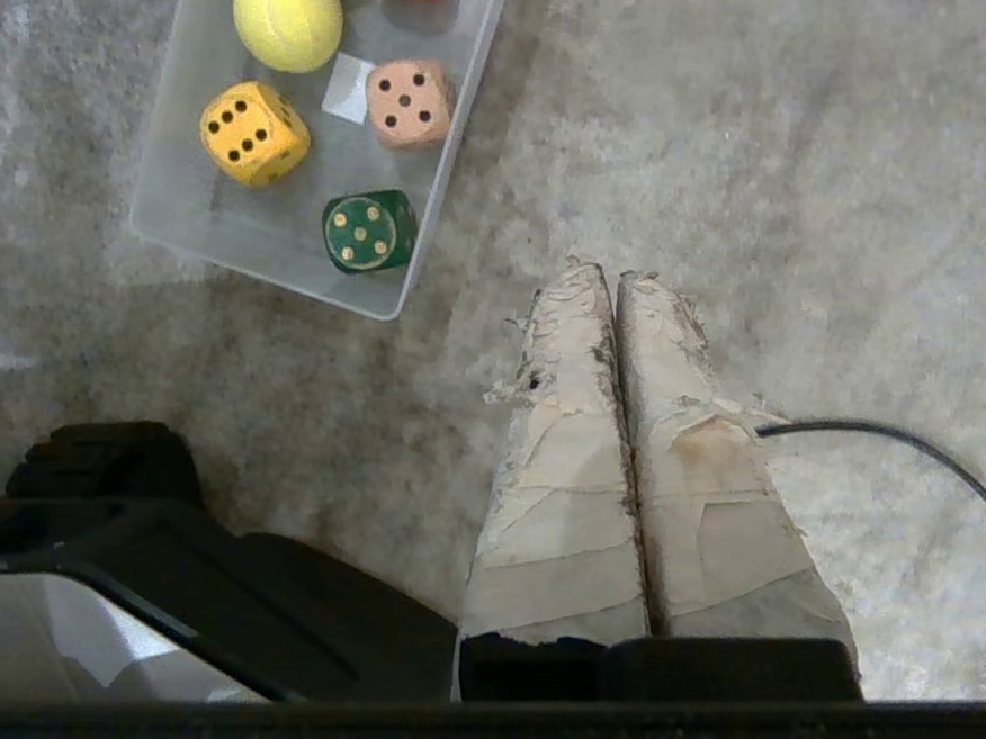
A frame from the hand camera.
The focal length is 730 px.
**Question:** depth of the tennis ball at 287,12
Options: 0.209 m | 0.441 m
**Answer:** 0.441 m

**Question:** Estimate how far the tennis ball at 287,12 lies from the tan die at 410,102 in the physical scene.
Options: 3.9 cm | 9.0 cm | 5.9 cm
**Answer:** 9.0 cm

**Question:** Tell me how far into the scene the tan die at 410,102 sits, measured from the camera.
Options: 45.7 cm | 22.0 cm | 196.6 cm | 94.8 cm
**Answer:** 45.7 cm

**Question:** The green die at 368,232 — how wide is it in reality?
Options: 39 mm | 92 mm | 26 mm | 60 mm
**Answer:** 60 mm

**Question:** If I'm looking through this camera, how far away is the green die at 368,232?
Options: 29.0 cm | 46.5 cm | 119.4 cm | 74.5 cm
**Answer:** 46.5 cm

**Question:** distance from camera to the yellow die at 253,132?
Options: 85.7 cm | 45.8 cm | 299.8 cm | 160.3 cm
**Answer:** 45.8 cm

